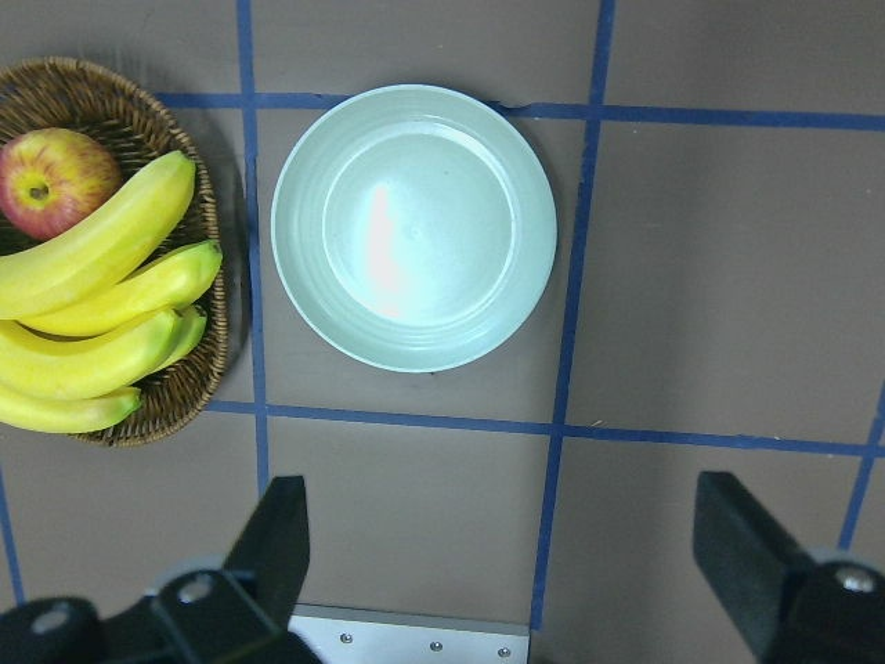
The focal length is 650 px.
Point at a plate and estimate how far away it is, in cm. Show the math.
Position in the image: (412, 213)
Opposite edges: (414, 85), (414, 371)
Size in the image = 371 - 85 = 286 px
True size ≈ 19.6 cm
Depth = focal length * true size / size in the image = 650 * 19.6 / 286 = 44.5 cm
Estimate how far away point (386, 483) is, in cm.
53.3
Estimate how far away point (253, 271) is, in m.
0.486
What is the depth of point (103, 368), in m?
0.428
